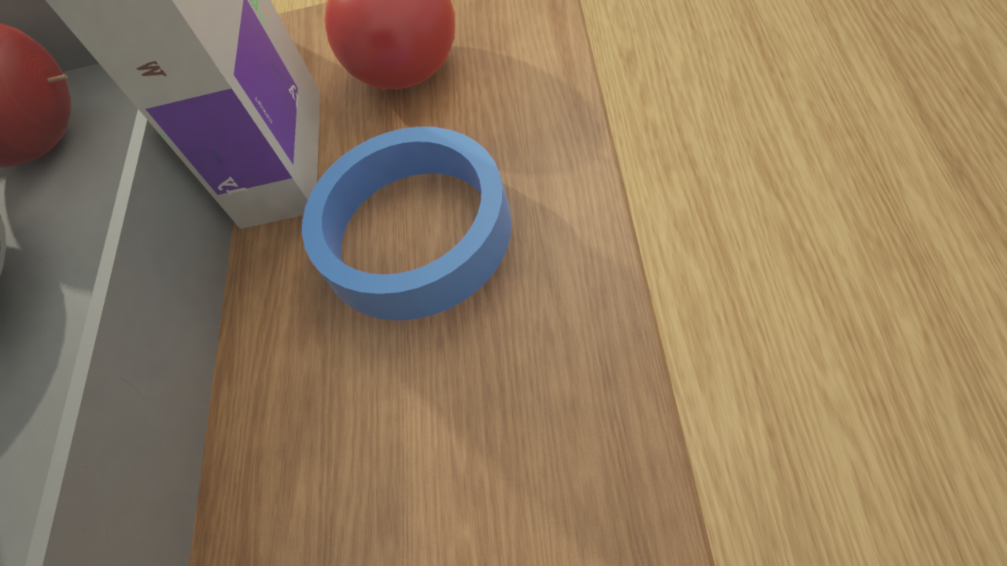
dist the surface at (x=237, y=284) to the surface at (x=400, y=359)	100 millimeters
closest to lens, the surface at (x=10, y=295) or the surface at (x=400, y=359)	the surface at (x=400, y=359)
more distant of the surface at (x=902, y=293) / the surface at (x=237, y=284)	the surface at (x=902, y=293)
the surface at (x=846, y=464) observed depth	857 millimeters
